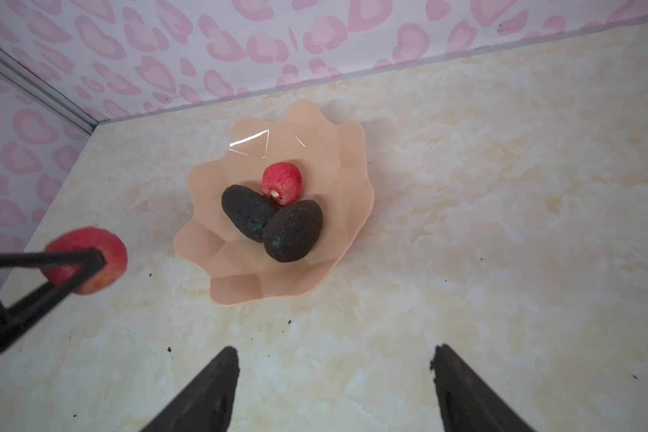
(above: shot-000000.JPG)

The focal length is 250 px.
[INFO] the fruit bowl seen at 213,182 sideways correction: Left 16.2 cm.
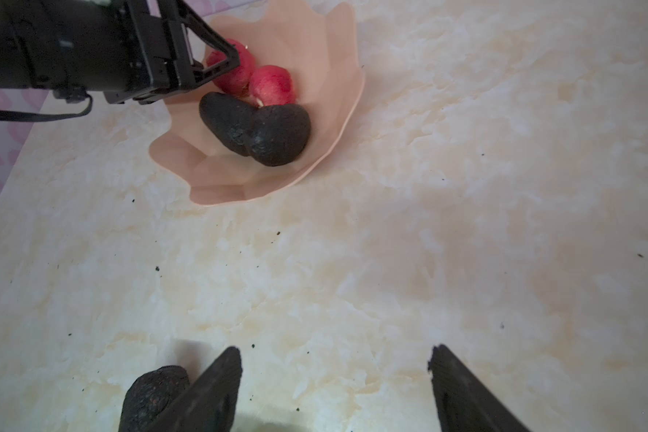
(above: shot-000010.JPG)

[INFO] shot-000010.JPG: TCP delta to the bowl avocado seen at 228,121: Left 11.1 cm, up 5.6 cm and forward 22.3 cm.
